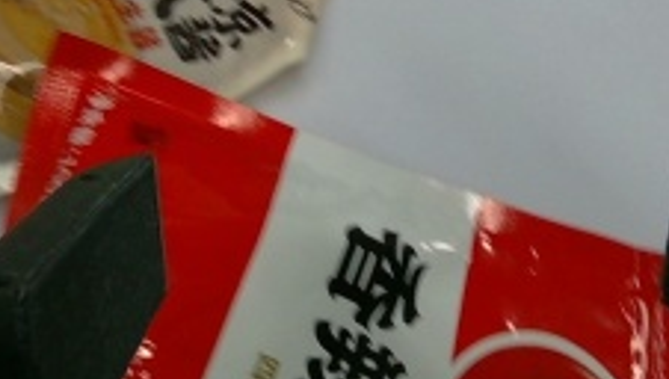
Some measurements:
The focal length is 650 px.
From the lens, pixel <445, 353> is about 16.6 cm away.
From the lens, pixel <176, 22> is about 19.0 cm away.
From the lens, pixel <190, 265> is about 14.8 cm away.
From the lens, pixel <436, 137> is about 19.7 cm away.
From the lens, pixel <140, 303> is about 9.0 cm away.
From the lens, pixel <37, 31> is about 17.1 cm away.
